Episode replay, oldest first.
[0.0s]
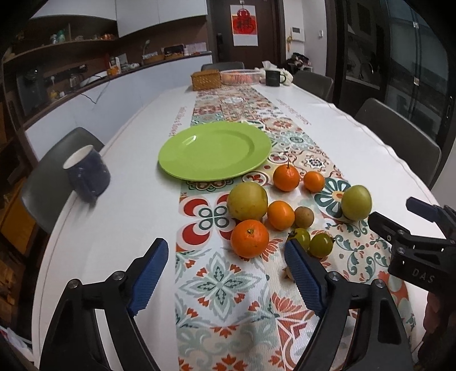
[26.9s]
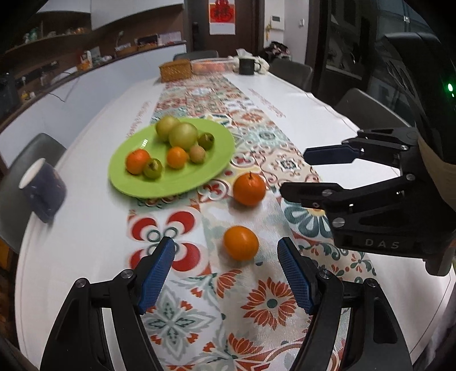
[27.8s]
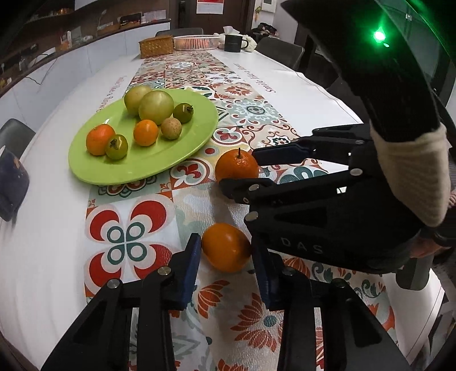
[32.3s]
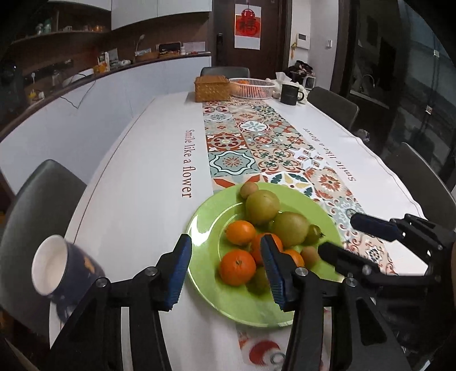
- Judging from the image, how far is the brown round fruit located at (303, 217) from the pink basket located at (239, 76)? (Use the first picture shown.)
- 93.2 cm.
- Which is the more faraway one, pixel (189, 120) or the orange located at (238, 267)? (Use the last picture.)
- Pixel (189, 120).
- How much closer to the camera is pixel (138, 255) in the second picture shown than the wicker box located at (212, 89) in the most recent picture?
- 49.7 cm.
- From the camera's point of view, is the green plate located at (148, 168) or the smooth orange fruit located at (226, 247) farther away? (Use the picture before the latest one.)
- The green plate.
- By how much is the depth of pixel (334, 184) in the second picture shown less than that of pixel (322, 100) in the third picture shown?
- 27.2 cm.
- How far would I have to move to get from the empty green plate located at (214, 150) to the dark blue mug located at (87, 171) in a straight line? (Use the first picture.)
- 25.4 cm.
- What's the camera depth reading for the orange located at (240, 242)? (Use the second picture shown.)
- 15.9 cm.
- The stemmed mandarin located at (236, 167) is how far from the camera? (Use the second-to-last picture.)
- 14.7 cm.
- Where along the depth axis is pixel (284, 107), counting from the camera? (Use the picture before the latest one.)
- 29.5 cm.
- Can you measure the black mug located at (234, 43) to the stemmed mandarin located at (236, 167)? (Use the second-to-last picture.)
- 84.0 cm.
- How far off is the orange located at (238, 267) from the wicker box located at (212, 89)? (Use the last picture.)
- 73.6 cm.
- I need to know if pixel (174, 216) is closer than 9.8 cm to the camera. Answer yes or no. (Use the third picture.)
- No.
